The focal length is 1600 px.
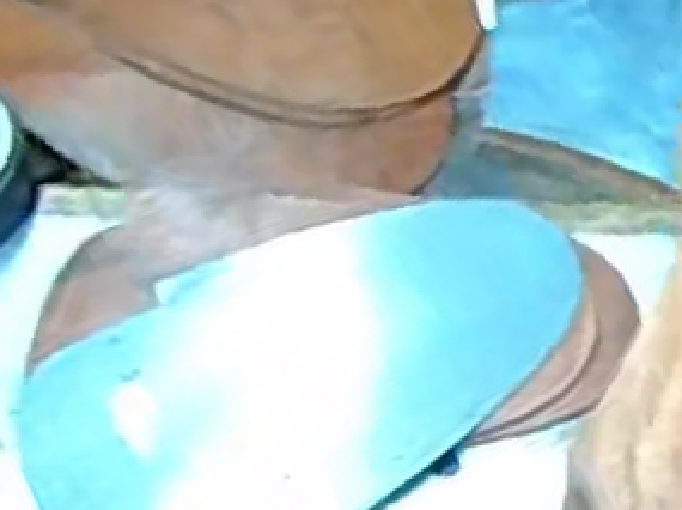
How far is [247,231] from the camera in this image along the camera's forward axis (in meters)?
0.506

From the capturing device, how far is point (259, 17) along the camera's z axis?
60.6cm

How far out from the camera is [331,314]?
0.478 metres

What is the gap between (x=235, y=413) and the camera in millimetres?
459

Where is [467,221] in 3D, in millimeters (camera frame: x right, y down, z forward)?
(39, -10, 497)

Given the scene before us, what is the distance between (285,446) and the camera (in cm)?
44.9

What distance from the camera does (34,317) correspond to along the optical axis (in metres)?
0.501

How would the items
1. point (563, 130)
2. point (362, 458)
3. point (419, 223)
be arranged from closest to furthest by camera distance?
1. point (362, 458)
2. point (419, 223)
3. point (563, 130)

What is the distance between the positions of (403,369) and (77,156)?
159 millimetres

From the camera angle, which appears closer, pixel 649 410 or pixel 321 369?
pixel 649 410

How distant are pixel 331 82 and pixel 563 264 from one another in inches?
5.54

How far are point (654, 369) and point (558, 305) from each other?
14.3 centimetres

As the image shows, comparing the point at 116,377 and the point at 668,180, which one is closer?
the point at 116,377

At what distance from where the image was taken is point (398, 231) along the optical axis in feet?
1.626

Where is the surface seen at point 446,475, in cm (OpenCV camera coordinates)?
(2.9, 5.9, 43.8)

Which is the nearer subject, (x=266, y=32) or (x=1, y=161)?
(x=1, y=161)

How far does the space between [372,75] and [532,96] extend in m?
0.061

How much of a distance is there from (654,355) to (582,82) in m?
0.257

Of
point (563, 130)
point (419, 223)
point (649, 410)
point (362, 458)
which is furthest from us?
point (563, 130)

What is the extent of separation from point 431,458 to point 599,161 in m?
0.147

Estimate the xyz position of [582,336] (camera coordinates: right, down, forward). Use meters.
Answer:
(0.069, 0.024, 0.459)

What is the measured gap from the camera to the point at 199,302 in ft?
1.600

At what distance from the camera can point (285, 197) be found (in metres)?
0.518
